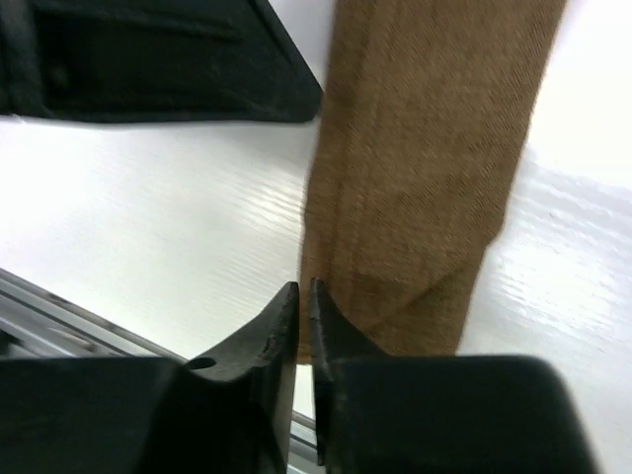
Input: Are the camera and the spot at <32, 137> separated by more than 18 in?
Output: no
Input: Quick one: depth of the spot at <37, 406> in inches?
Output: 1.3 in, roughly.
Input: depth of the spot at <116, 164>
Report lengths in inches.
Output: Roughly 8.7 in from the viewpoint.
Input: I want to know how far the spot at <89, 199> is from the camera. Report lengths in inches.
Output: 9.2 in.
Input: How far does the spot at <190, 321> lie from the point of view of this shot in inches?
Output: 9.2 in.
